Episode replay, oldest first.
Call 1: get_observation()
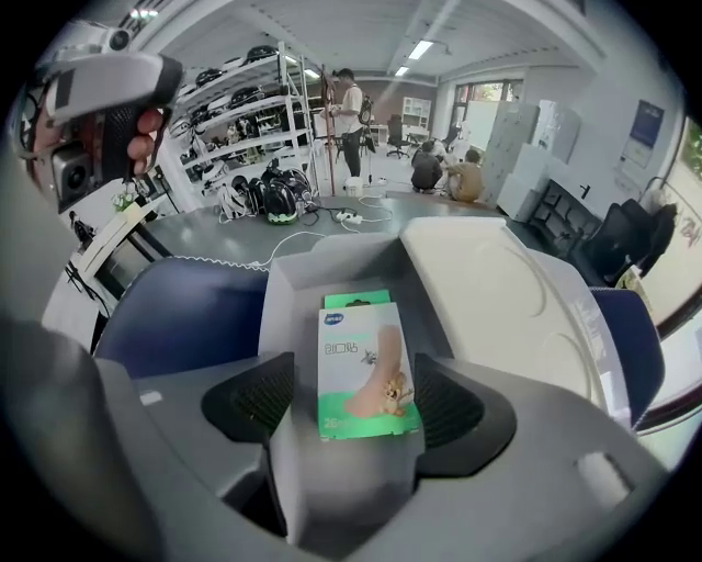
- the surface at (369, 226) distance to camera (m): 1.45
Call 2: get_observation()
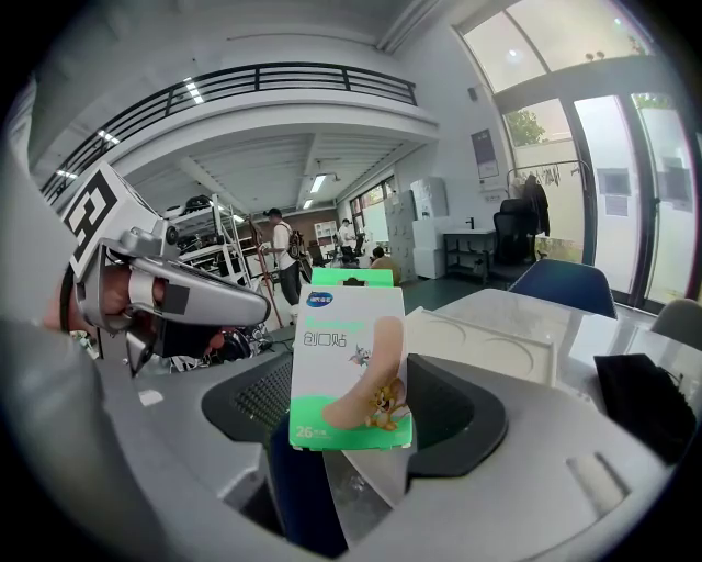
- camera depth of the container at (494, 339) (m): 0.19
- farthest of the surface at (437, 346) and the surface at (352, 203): surface at (352, 203)
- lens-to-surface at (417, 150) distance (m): 2.59
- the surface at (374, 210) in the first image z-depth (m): 1.62
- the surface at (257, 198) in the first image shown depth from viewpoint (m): 1.48
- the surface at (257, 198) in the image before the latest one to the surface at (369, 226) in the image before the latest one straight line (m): 1.18
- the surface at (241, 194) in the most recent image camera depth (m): 3.55
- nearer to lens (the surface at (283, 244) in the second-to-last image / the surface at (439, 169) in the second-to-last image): surface at (283, 244) in the second-to-last image
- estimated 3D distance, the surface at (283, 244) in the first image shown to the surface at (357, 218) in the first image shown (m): 0.70
